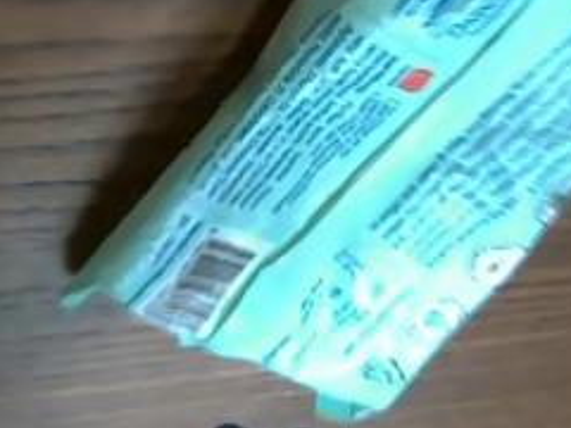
camera depth of the barcode seen at (210, 267) (cm): 15.2
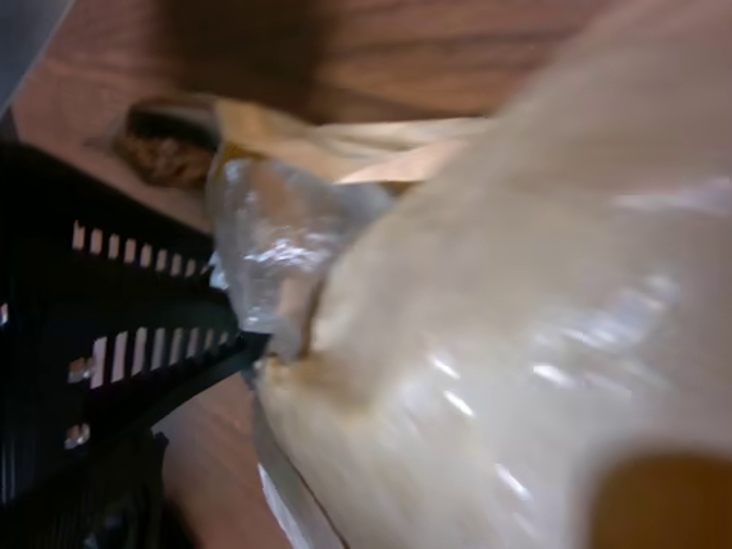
camera depth of the spot at pixel (679, 311) (cm): 7.2
